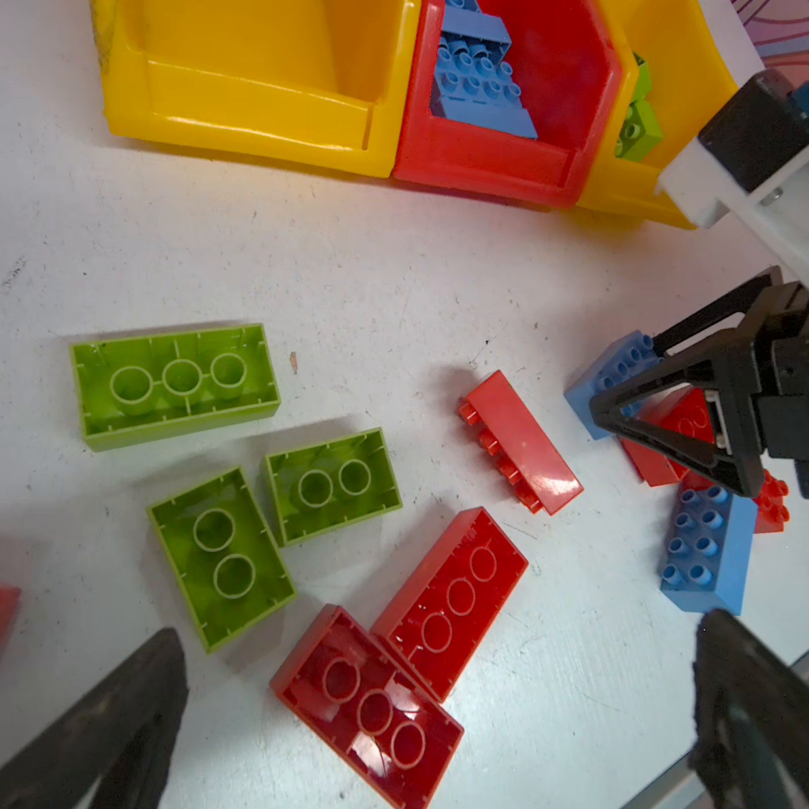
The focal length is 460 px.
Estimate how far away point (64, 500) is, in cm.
15.8
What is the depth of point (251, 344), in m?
0.183
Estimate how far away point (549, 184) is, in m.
0.264
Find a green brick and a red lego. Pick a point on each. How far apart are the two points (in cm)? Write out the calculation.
Green brick: at (168, 385), depth ~ 16.6 cm
Red lego: at (341, 682), depth ~ 15.8 cm
Difference in the image plane ~ 11.6 cm
Depth difference = 16.6 - 15.8 = 0.8 cm
Straight-line distance = sqrt(difference in the image plane**2 + depth difference**2) = sqrt(11.6**2 + 0.8**2) = 11.6 cm
